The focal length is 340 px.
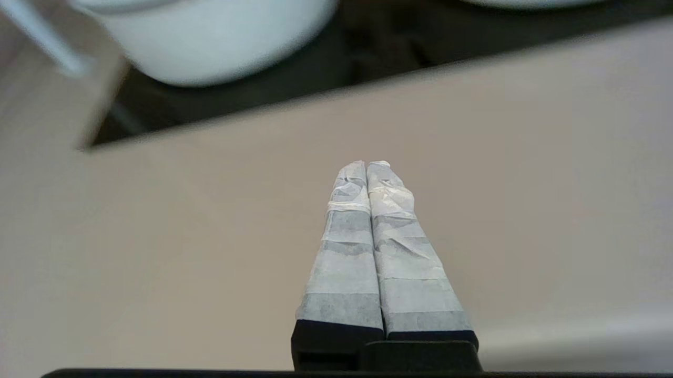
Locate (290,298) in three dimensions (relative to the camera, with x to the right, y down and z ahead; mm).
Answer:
(-35, 81, 260)

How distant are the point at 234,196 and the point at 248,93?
0.484ft

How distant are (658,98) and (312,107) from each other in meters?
0.31

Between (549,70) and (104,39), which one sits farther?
(104,39)

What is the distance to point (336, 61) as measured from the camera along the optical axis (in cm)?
40.5

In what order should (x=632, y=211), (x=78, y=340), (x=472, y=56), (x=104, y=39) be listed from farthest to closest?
(x=104, y=39) → (x=472, y=56) → (x=78, y=340) → (x=632, y=211)

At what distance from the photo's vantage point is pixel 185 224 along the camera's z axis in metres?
0.32

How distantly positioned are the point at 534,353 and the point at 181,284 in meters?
0.27

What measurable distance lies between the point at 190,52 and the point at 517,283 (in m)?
0.40

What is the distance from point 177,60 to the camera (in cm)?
40.0

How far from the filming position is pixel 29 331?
0.30 metres

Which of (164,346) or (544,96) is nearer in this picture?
(164,346)

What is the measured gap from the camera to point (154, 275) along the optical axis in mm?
300

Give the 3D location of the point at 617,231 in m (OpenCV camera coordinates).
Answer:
(0.195, 0.027, 0.235)

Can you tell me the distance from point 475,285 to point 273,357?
0.15m

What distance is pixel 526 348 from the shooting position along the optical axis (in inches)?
8.22

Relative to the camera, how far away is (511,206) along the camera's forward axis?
0.26 m

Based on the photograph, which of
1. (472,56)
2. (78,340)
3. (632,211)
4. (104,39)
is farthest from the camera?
(104,39)

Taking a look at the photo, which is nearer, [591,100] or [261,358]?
[261,358]

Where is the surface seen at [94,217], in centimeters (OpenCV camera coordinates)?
(-25.5, 2.6, 35.8)

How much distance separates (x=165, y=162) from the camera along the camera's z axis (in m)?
0.38

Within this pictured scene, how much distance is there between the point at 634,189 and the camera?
0.814 feet

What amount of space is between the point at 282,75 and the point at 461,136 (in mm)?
228
